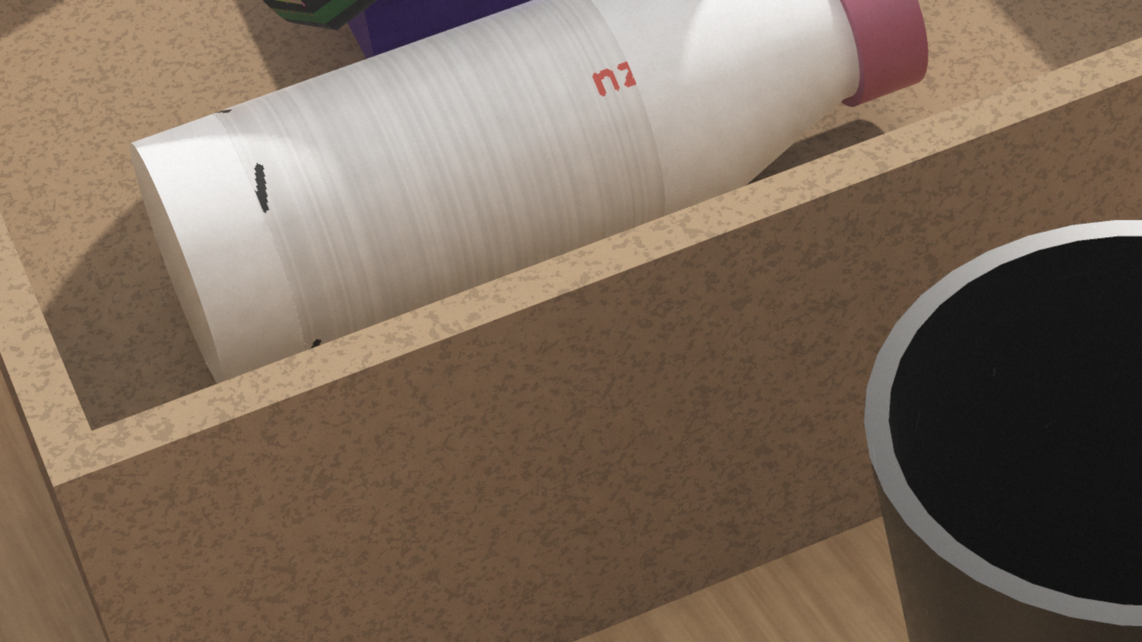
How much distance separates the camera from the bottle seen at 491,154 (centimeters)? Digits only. 47.4
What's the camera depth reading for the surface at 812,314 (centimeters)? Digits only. 42.3
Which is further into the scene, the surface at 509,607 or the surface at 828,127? surface at 828,127
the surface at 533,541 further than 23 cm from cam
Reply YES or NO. YES
